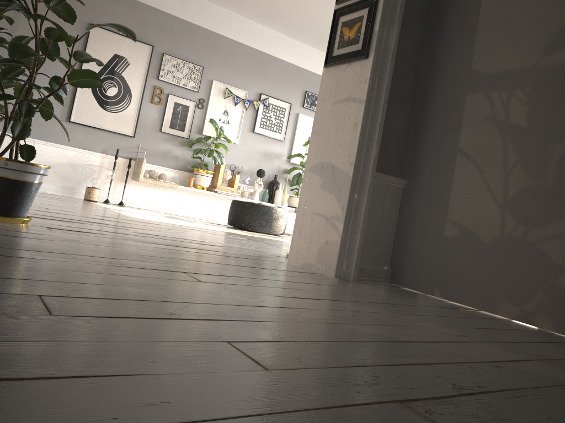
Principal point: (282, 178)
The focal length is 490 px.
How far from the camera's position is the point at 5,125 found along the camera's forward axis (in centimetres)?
232

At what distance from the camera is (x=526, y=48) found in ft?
7.75

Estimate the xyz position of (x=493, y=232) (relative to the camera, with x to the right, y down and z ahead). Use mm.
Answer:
(1002, 257, 2317)

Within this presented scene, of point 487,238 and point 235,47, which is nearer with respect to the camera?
point 487,238

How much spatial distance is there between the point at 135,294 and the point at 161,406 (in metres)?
0.66

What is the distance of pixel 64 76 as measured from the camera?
2417 mm

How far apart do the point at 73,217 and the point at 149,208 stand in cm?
328

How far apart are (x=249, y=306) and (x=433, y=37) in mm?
2120

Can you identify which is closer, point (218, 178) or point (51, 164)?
point (51, 164)

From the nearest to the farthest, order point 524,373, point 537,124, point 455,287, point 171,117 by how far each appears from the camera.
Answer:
point 524,373 < point 537,124 < point 455,287 < point 171,117

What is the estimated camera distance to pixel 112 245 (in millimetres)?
2166

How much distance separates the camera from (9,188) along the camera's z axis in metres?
2.24

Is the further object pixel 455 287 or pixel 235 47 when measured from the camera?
pixel 235 47

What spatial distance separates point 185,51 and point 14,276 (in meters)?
5.83

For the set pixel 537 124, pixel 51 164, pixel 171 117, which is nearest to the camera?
pixel 537 124

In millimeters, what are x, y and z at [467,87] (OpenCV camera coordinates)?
(981, -481, 2595)

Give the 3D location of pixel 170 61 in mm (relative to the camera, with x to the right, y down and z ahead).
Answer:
(-1496, -1559, 6535)

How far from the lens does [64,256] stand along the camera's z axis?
5.40 ft

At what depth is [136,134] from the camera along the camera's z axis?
6.34m

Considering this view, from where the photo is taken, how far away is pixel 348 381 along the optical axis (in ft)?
2.90

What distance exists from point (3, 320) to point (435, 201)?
220 cm

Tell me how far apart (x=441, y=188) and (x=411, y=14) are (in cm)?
102

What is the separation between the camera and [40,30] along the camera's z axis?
2463mm
